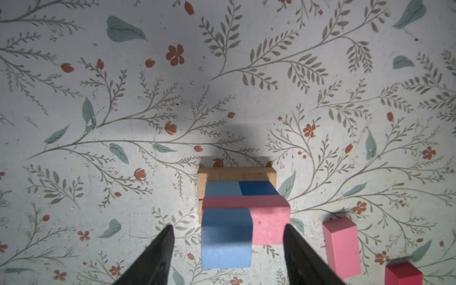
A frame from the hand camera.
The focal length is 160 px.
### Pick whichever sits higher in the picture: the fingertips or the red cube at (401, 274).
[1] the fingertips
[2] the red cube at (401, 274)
[1]

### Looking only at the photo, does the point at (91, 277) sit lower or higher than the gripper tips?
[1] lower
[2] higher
[1]

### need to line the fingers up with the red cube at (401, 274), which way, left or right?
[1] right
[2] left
[1]

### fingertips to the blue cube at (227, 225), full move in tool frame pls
right by 0.000 m, up by 0.008 m, forward by 0.001 m

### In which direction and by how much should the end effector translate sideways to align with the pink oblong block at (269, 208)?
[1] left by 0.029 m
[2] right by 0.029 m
[2]

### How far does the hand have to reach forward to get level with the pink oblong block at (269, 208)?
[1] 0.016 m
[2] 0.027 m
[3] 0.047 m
[1]

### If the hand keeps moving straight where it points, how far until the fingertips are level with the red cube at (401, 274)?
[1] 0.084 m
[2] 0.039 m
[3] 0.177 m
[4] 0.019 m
[2]

